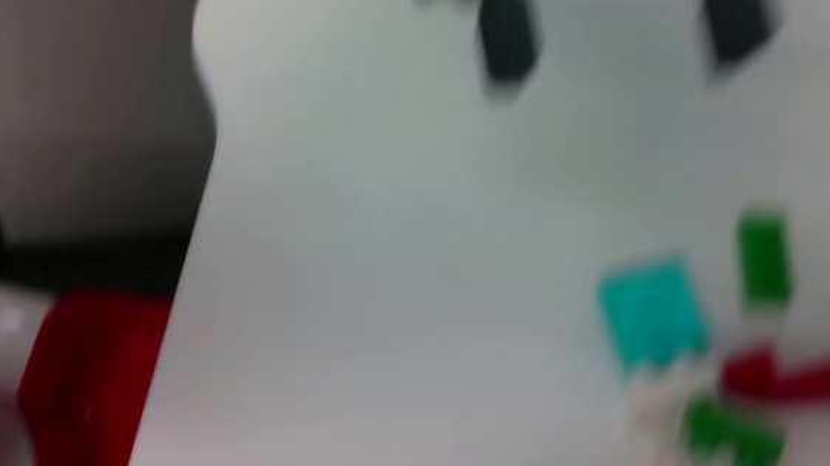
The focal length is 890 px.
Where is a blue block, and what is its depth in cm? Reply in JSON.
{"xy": [648, 302], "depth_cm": 34.6}
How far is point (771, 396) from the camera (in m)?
0.330
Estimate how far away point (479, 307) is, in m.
0.347
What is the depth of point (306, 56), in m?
0.402
